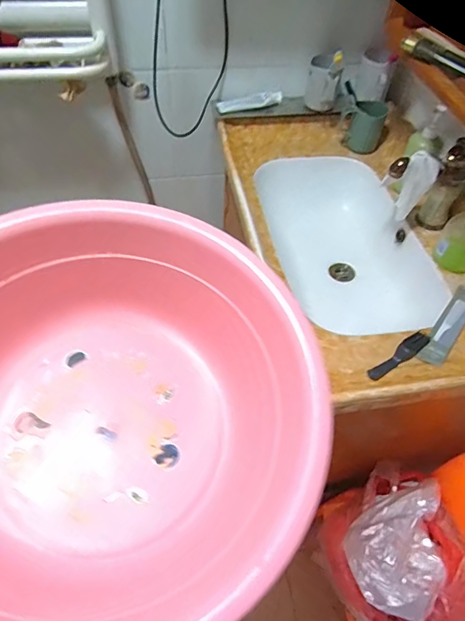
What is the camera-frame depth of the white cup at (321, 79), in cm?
108.9
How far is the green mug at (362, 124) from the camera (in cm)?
112.3
